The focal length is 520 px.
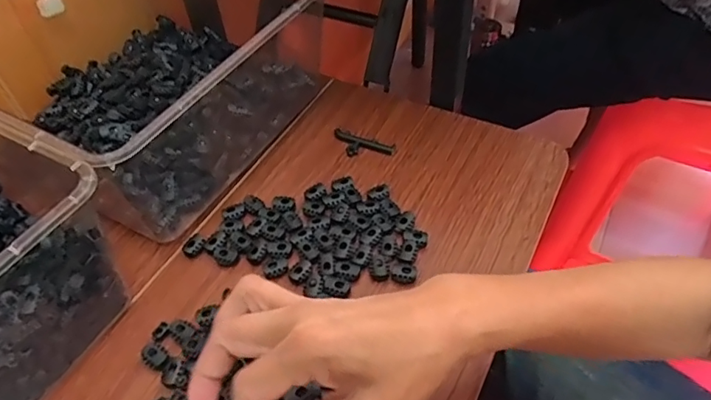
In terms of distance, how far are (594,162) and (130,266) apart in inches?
25.80

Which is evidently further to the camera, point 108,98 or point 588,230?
point 588,230

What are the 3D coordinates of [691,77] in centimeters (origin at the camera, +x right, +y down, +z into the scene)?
(40.3, -14.7, 62.8)

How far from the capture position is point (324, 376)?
10.01 inches

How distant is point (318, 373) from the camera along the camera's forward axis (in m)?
0.254

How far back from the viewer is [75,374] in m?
0.411

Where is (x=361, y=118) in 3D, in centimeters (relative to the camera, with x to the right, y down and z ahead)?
(0.6, -9.0, 57.6)

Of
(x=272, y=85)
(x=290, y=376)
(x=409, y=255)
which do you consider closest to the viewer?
(x=290, y=376)

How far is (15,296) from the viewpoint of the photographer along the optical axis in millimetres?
408

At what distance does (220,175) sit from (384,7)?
0.270 metres

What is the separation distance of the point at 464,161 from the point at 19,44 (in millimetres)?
487

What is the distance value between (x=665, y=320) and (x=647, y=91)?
1.478 ft

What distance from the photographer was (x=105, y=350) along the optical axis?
1.377ft

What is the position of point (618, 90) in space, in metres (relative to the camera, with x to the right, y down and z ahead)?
(0.346, -0.144, 0.689)

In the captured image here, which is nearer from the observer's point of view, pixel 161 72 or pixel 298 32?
pixel 161 72

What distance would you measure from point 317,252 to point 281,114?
6.73 inches

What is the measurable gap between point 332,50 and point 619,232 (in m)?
0.873

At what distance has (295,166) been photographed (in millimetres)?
549

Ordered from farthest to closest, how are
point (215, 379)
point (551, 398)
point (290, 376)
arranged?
1. point (551, 398)
2. point (215, 379)
3. point (290, 376)

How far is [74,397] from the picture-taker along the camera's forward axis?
40.1 cm

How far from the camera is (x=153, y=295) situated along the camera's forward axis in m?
0.446

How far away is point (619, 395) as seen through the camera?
0.482m

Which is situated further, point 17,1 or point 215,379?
point 17,1
